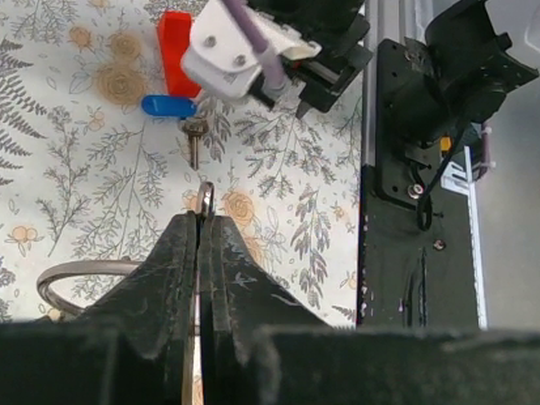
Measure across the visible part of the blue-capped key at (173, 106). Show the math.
Physical size ≈ 4.7 cm
Edge pixels: (141, 105), (195, 108)
Size in the image = √((195 - 141)² + (108 - 105)²) = 54 px
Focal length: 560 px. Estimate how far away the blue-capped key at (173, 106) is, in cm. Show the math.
Distance from the camera = focal length × physical size / size in the image = 560 × 4.7 / 54 = 48.7 cm
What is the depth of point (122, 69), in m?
0.483
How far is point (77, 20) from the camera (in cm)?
48.9
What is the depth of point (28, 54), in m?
0.455
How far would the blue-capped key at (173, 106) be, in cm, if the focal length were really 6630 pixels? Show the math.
Distance from the camera = focal length × physical size / size in the image = 6630 × 4.7 / 54 = 577.1 cm
